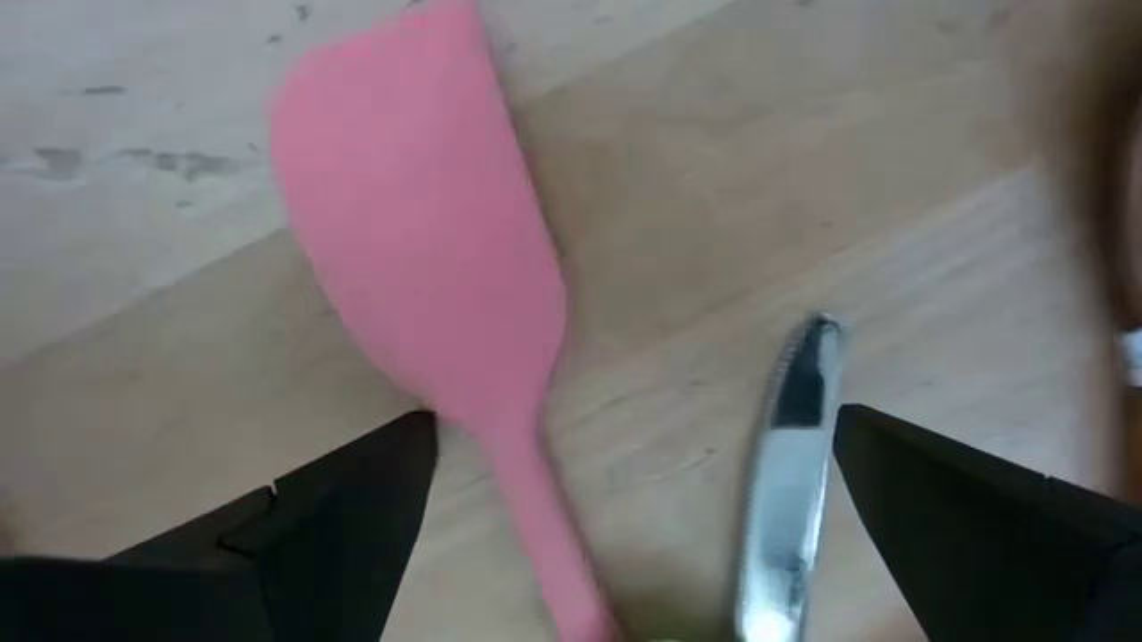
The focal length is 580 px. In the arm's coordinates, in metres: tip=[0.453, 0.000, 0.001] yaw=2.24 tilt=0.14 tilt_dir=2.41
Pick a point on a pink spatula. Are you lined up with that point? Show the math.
Pink spatula: at (438, 268)
Going straight down, the gripper lands at: (629, 427)
Offset right in the picture ≈ -0.034 m
Offset up in the picture ≈ 0.032 m
Picture right, in the arm's axes = (cos(yaw), sin(yaw)) = (cos(2.24), sin(2.24)) = (-0.620, 0.784)
Picture up, in the arm's axes = (-sin(yaw), cos(yaw)) = (-0.784, -0.620)
Move = offset right * picture right + offset up * picture up = -0.034 * (-0.620, 0.784) + 0.032 * (-0.784, -0.620) = (-0.004, -0.046) m
Goal = tip + move = (0.453, 0.000) + (-0.004, -0.046) = (0.449, -0.046) m
Length of the move = sqrt((-0.004)^2 + (-0.046)^2) = 0.046 m
Lined up (within 0.02 m)? 0.046 >= 0.02, so no
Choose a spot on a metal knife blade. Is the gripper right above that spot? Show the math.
Metal knife blade: at (784, 482)
Going straight down, the gripper lands at: (629, 427)
Offset right in the picture ≈ 0.032 m
Offset up in the picture ≈ -0.015 m
Picture right, in the arm's axes = (cos(yaw), sin(yaw)) = (cos(2.24), sin(2.24)) = (-0.620, 0.784)
Picture up, in the arm's axes = (-sin(yaw), cos(yaw)) = (-0.784, -0.620)
Move = offset right * picture right + offset up * picture up = 0.032 * (-0.620, 0.784) + (-0.015) * (-0.784, -0.620) = (-0.008, 0.034) m
Goal = tip + move = (0.453, 0.000) + (-0.008, 0.034) = (0.445, 0.034) m
Length of the move = sqrt((-0.008)^2 + 0.034^2) = 0.035 m
Lined up (within 0.02 m)? 0.035 >= 0.02, so no
